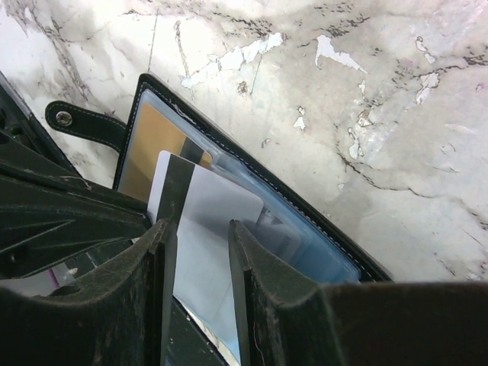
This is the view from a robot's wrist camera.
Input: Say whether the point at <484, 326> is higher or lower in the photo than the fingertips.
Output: In the photo, the point at <484, 326> appears lower than the fingertips.
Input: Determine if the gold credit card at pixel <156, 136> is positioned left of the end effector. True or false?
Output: True
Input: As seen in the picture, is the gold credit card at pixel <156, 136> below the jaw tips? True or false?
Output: False.
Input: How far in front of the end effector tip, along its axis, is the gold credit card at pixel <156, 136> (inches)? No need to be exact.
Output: Around 2in forward.
